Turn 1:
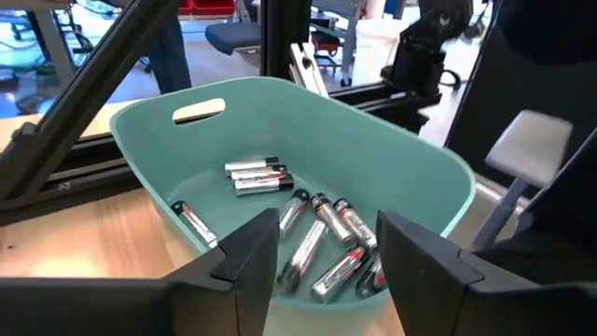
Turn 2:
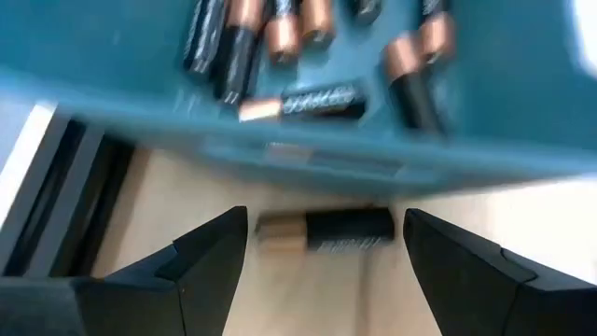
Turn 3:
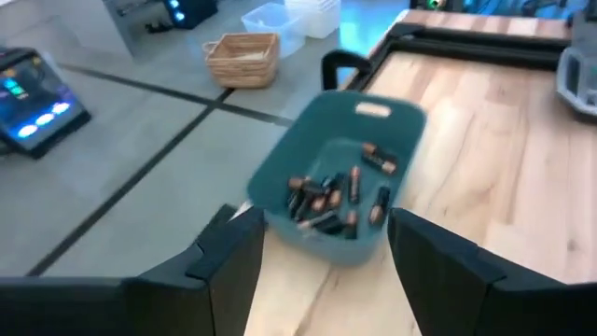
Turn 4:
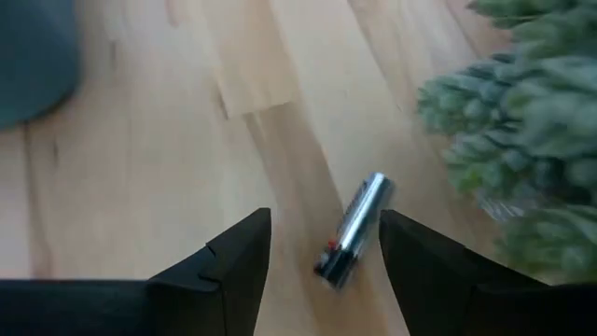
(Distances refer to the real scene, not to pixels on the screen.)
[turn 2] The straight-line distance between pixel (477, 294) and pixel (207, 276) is 2.4 in.
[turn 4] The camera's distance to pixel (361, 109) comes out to 6.1 in.
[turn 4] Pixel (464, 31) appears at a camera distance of 6.9 in.
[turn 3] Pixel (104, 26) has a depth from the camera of 111.8 in.
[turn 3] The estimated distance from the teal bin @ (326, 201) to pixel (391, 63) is 13.3 in.
